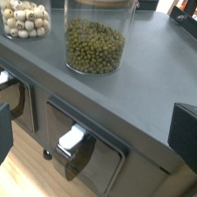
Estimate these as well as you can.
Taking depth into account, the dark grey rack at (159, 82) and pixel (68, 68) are 0.097m apart.
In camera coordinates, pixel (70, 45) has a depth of 0.185m.
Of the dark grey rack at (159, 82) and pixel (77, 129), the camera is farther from the dark grey rack at (159, 82).
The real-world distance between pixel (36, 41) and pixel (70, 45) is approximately 0.076m.
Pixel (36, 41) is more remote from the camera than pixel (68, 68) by 0.037m.
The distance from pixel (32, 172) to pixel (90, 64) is 0.154m.
